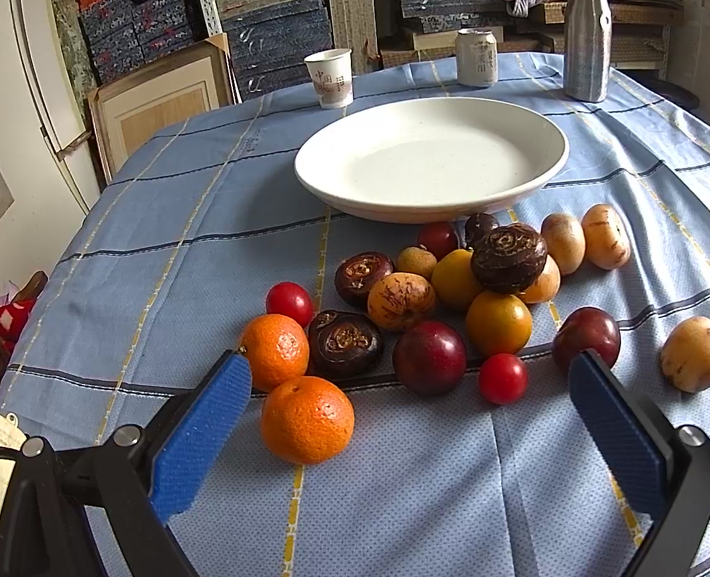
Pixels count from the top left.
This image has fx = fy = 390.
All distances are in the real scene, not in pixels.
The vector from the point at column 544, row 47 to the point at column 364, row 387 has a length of 1.532 m.
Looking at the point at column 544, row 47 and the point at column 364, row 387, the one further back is the point at column 544, row 47.
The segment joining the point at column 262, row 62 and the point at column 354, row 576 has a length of 1.516 m.
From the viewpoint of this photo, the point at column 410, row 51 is 1.224 m away.
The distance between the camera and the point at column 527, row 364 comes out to 0.205 m.
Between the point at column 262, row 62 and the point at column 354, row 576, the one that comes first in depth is the point at column 354, row 576.
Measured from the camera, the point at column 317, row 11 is 1.136 m away.
